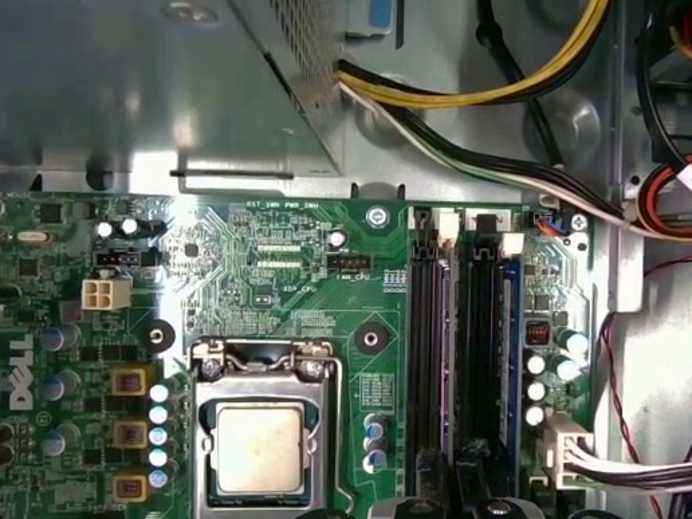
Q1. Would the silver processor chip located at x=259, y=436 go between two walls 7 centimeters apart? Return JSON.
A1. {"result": true}

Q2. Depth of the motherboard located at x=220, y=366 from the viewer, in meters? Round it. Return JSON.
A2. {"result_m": 0.18}

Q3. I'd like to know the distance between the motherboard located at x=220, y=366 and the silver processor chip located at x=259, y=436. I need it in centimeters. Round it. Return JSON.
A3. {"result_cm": 3}

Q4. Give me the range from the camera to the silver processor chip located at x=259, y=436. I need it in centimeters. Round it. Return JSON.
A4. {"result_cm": 18}

